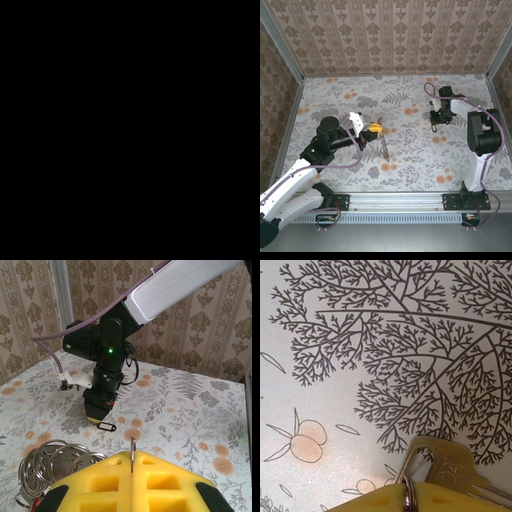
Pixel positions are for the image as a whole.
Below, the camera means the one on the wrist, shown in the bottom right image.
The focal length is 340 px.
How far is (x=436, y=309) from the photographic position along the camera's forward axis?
0.088 metres

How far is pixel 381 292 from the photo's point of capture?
0.298ft

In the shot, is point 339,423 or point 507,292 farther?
point 339,423

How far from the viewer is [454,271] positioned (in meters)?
0.085

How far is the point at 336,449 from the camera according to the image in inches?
4.18

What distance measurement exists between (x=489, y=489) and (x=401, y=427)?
0.103ft

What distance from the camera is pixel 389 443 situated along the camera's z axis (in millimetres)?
101

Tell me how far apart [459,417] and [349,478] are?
4.0 cm

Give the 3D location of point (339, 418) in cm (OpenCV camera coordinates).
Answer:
(-1.4, 1.0, 10.3)

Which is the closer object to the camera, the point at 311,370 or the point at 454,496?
the point at 454,496

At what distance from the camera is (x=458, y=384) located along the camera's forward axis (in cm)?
9.2

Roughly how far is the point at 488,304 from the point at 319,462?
0.070 m

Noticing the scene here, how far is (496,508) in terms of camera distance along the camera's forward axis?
0.073m

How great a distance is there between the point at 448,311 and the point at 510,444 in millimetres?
41

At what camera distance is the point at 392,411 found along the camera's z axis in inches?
3.88

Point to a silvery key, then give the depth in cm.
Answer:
(468, 476), 9.7 cm

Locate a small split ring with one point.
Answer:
[406,504]

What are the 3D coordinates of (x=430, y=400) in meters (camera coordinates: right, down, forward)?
(0.013, 0.004, 0.095)
